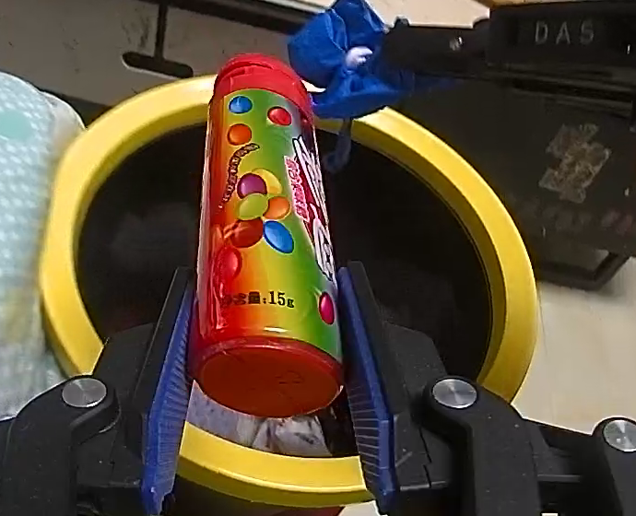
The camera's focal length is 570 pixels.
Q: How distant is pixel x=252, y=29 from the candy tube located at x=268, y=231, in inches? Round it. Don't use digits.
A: twenty-five inches
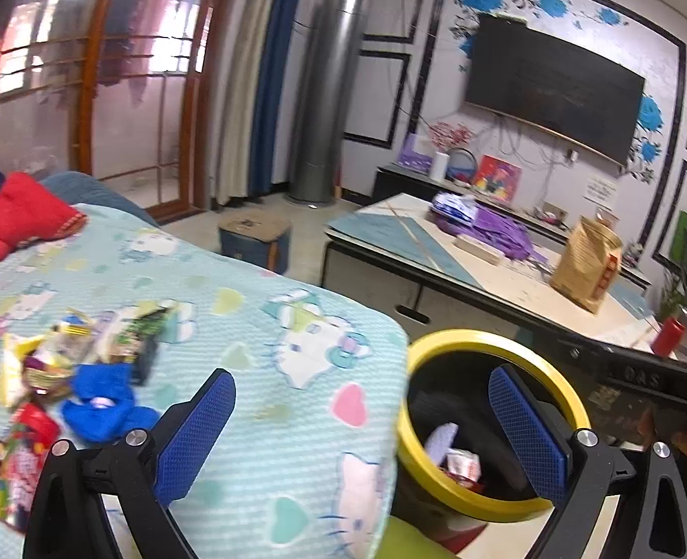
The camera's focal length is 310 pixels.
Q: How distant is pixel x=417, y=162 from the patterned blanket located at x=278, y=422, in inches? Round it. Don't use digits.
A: eighty-seven inches
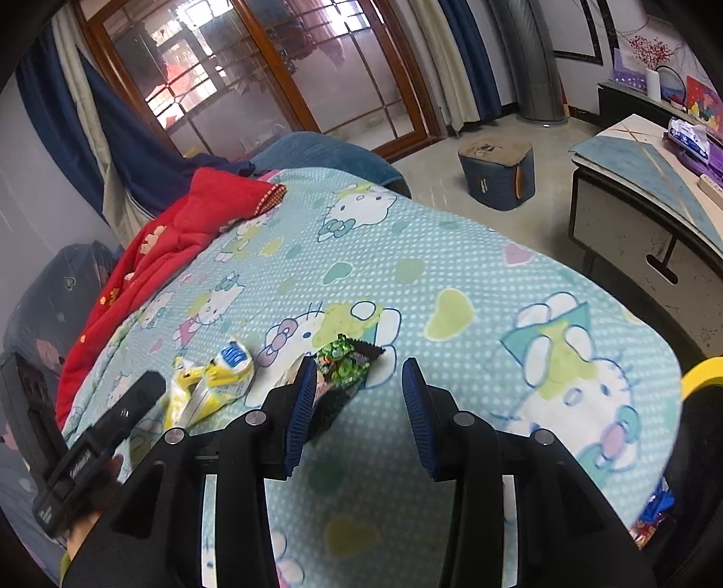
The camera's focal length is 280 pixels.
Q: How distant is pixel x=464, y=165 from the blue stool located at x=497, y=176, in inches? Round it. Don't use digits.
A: seven inches
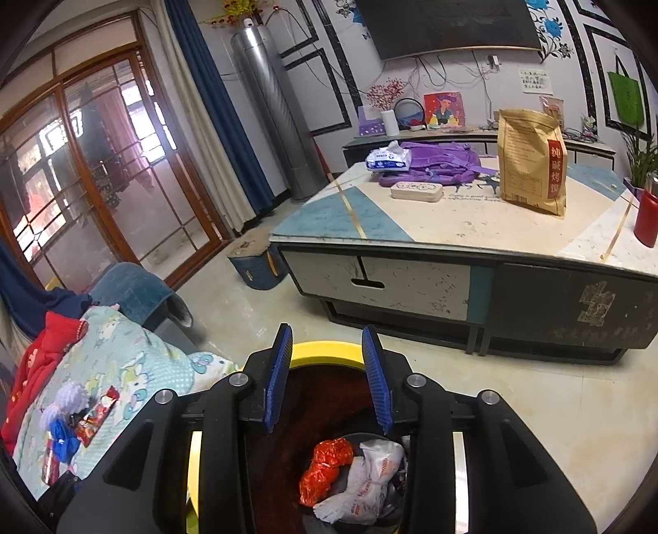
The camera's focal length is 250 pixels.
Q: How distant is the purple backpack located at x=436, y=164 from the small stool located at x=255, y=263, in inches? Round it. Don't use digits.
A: thirty-seven inches
